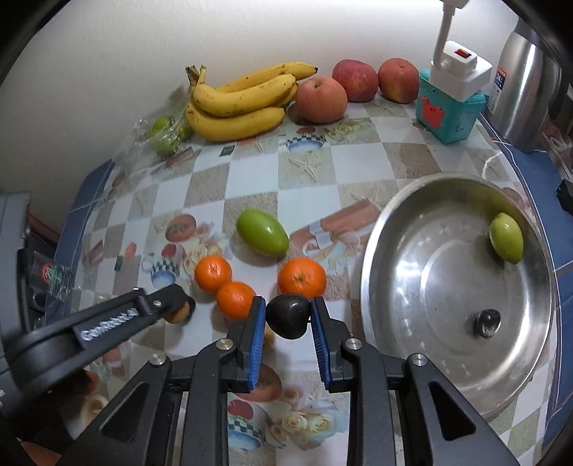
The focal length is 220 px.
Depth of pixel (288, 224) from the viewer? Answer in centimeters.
About 22.2 cm.

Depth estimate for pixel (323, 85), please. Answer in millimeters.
It's about 223 mm away.

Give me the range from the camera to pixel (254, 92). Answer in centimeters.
Close to 24.3 cm.

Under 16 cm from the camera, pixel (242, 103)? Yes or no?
no

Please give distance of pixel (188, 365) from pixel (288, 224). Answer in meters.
About 0.172 m.

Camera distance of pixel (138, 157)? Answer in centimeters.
I'd estimate 33.7 cm.

